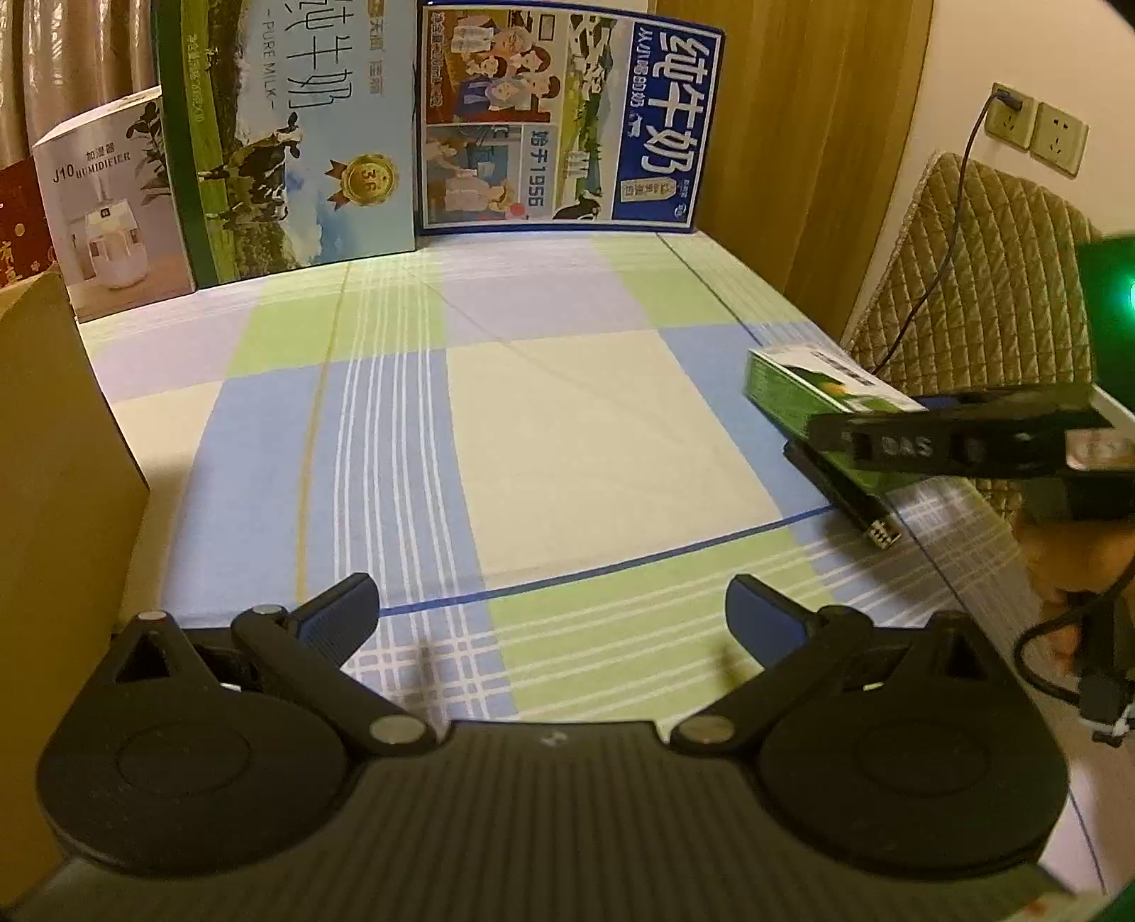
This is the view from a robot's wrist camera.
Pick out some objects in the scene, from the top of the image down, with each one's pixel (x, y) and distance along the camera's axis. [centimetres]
- blue milk carton box: [550, 115]; 40.6 cm
- green milk carton box: [289, 129]; 31.5 cm
- black pen: [866, 511]; 23.3 cm

